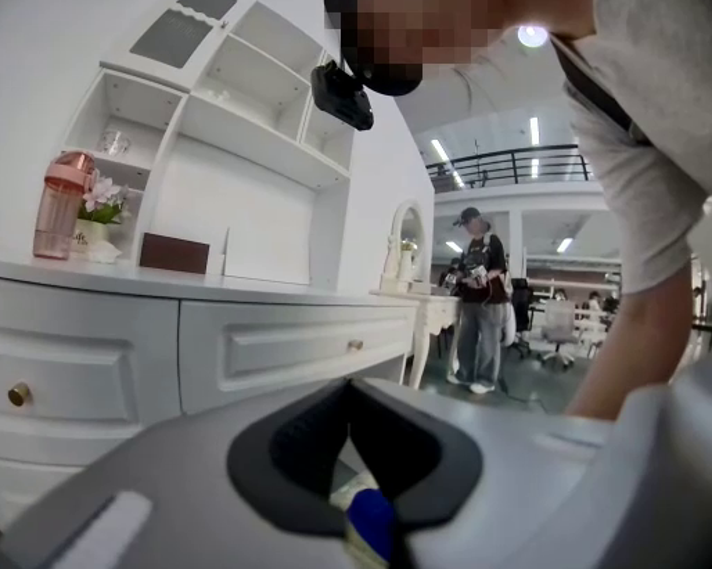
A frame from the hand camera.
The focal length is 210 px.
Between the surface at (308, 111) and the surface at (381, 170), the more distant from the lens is the surface at (381, 170).
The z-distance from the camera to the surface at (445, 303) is 55.8 inches.
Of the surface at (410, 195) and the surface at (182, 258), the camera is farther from the surface at (410, 195).
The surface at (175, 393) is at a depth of 7.3 inches.
